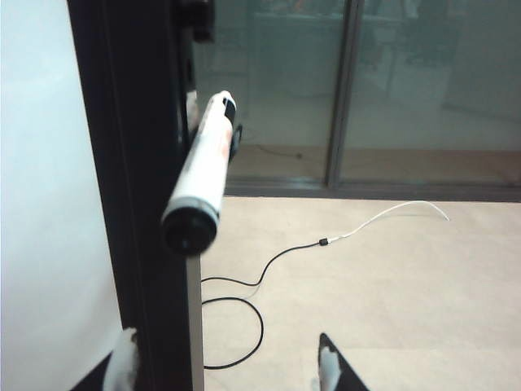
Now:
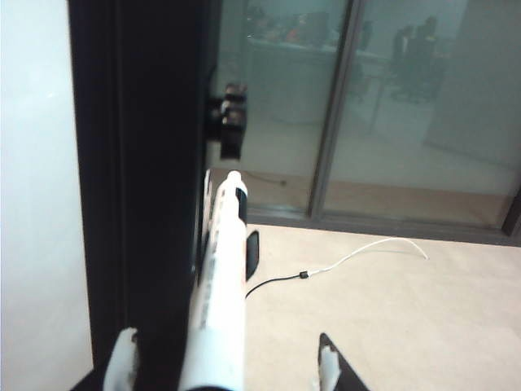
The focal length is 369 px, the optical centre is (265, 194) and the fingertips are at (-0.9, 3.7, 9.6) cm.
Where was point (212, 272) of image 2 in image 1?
[197, 144]
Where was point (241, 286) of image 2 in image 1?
[222, 155]
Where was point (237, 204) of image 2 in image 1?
[223, 108]
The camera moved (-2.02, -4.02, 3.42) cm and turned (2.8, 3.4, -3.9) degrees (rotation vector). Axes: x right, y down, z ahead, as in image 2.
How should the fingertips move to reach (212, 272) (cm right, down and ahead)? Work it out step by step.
Match in image 1: (197, 144)
Lens distortion: small
With the camera's turn undone = (197, 144) rotated by (-2.8, -3.4, 3.9) degrees = (178, 156)
Parallax in y = 156 - 272 = -116 px
Pixels from centre = 156 - 194 = -38 px
Depth = (focal length · move down - pixels from centre · move ahead) / parallax = (369 · (-4.02) - (-38) · 3.42) / (-116) = (-1483.38 - (-129.96)) / (-116) = -1353.42 / (-116) = 11.7 cm
Right of the camera = (x - centre x) · depth / focal length = (212 - 265) · 11.7 / 369 = -1.7 cm
Down from the camera = (y - centre y) · depth / focal length = (272 - 194) · 11.7 / 369 = 2.5 cm
Offset = (right, down, depth) - fingertips = (-1.7, 2.5, 11.7) - (-0.9, 3.7, 9.6) = (-0.8, -1.2, 2.1) cm
Would the fingertips close on that exact spot? no
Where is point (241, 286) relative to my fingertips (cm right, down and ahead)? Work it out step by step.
Match in image 1: (222, 155)
Lens distortion: small
With the camera's turn undone = (222, 155) rotated by (-2.8, -3.4, 3.9) degrees = (202, 169)
Parallax in y = 169 - 286 = -117 px
Pixels from centre = 169 - 194 = -25 px
Depth = (focal length · move down - pixels from centre · move ahead) / parallax = (369 · (-4.02) - (-25) · 3.42) / (-117) = (-1483.38 - (-85.5)) / (-117) = -1397.88 / (-117) = 11.9 cm
Right of the camera = (x - centre x) · depth / focal length = (241 - 265) · 11.9 / 369 = -0.8 cm
Down from the camera = (y - centre y) · depth / focal length = (286 - 194) · 11.9 / 369 = 3.0 cm
Offset = (right, down, depth) - fingertips = (-0.8, 3.0, 11.9) - (-0.9, 3.7, 9.6) = (0.1, -0.7, 2.3) cm
Would the fingertips close on that exact spot? no
